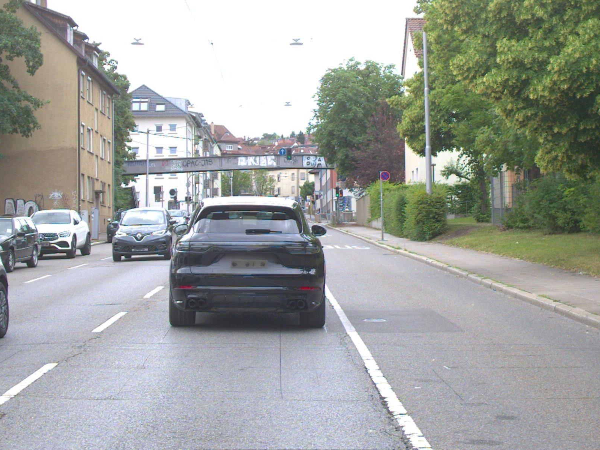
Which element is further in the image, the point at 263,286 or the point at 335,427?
the point at 263,286

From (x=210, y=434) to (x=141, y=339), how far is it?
6156 millimetres

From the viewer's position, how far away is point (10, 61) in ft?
228

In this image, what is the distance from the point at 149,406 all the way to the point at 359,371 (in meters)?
2.87

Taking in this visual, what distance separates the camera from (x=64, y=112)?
228 feet

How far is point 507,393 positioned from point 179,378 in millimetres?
2941

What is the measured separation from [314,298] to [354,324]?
201cm

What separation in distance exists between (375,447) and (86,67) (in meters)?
63.1

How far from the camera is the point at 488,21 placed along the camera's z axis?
28.2 m

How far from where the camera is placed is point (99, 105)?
242ft

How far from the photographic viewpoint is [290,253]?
1520 cm

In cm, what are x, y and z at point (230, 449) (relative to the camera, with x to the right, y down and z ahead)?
(-45, 144, 829)

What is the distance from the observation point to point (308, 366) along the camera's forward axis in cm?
1256

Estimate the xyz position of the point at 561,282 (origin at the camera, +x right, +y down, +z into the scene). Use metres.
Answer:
(4.85, 1.05, 23.85)

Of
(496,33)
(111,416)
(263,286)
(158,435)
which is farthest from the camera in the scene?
(496,33)

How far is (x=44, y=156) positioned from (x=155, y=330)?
55.0 meters

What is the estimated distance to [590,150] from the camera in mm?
26274

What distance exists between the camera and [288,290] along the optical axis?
49.6 feet

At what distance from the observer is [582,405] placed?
10.2m

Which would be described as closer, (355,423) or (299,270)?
(355,423)

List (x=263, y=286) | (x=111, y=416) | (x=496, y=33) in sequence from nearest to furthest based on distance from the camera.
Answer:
(x=111, y=416) → (x=263, y=286) → (x=496, y=33)

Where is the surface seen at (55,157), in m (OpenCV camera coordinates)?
(-13.22, -3.65, 69.45)
